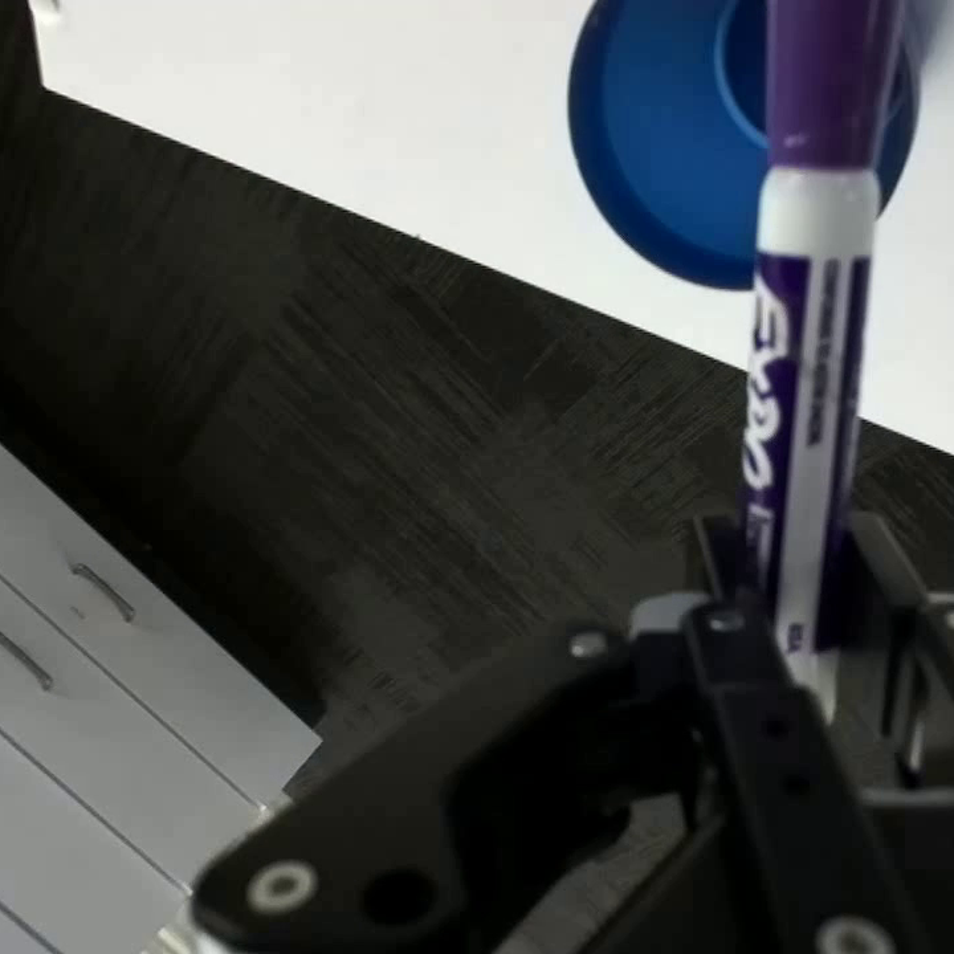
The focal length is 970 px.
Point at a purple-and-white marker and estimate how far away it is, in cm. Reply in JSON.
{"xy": [794, 485], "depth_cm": 14.5}
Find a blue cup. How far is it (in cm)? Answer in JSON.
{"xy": [669, 54], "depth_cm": 23.6}
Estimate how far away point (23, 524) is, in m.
1.395
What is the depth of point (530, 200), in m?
0.325
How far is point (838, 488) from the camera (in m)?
0.147
